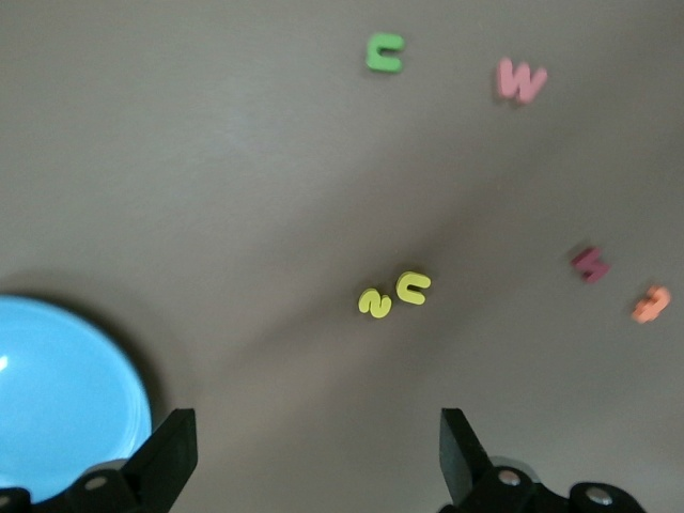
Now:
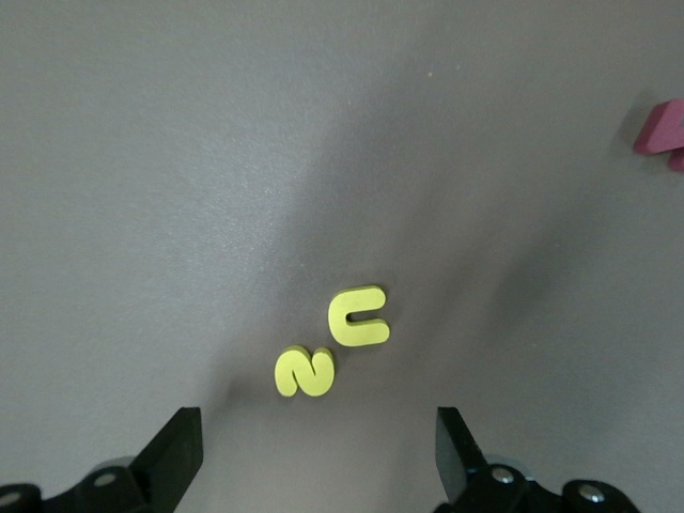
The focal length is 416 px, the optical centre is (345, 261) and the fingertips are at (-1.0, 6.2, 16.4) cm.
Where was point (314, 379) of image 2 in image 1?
[379, 308]
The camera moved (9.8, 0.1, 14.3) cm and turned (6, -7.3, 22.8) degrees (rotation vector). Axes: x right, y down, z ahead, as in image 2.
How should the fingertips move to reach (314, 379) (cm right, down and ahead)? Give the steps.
Same point in image 1: (379, 308)
Lens distortion: small
Without the rotation = (379, 308) rotated by (-6, 7.3, -22.8) degrees = (458, 325)
Disparity in x = 458 - 314 = 144 px
Pixels from centre = 458 - 345 = 113 px
Depth = (focal length · move right - pixels from centre · move ahead) / disparity = (416 · 9.8 - 113 · 14.3) / 144 = (4076.8 - 1615.9) / 144 = 2460.9 / 144 = 17.1 cm
Right of the camera = (x - centre x) · depth / focal length = (314 - 345) · 17.1 / 416 = -1.3 cm
Down from the camera = (y - centre y) · depth / focal length = (379 - 261) · 17.1 / 416 = 4.9 cm
From the fingertips = (right, down, depth) - fingertips = (-1.3, 4.9, 17.1) - (-1.0, 6.2, 16.4) = (-0.3, -1.3, 0.7) cm
Between the fingers? maybe
